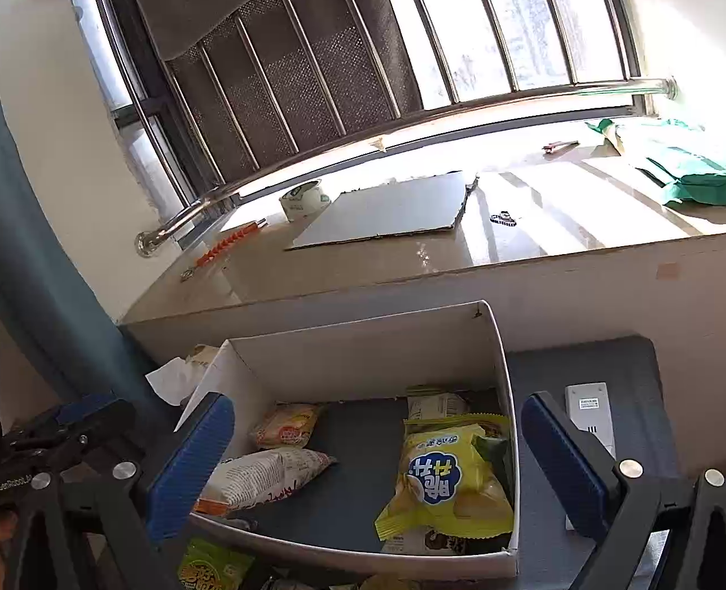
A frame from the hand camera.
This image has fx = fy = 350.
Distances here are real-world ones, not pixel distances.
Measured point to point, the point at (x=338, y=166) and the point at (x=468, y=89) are 38.3 centimetres apart.
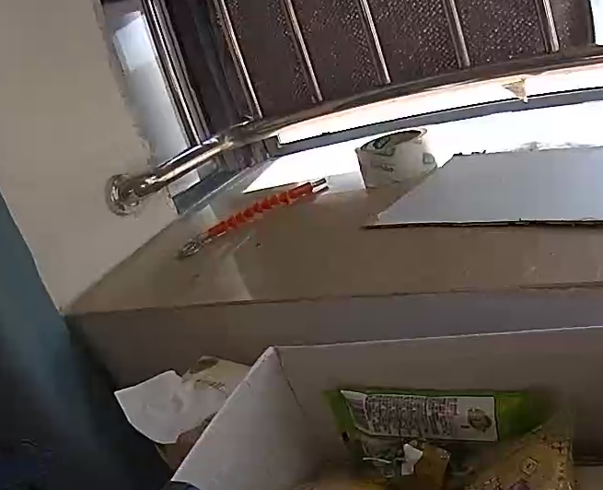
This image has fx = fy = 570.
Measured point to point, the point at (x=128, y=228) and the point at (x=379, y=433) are 62.2 centimetres apart.
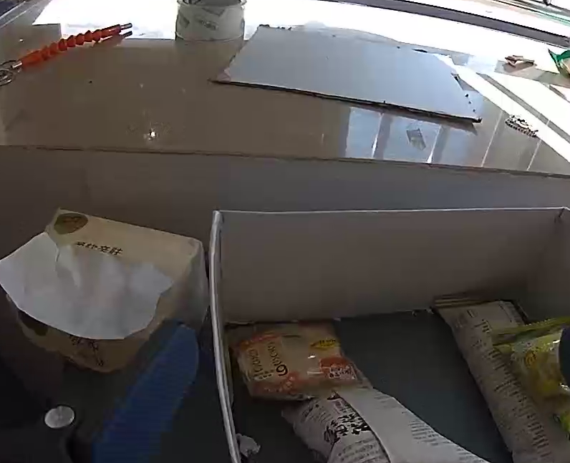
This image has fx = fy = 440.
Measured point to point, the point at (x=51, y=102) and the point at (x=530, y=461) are 51.2 centimetres apart.
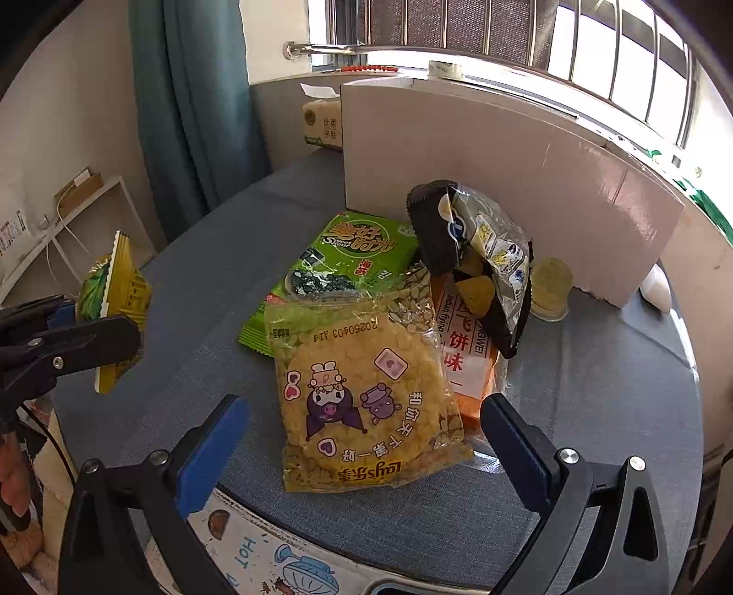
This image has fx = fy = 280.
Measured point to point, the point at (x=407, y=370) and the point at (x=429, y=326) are 2.2 centimetres apart.
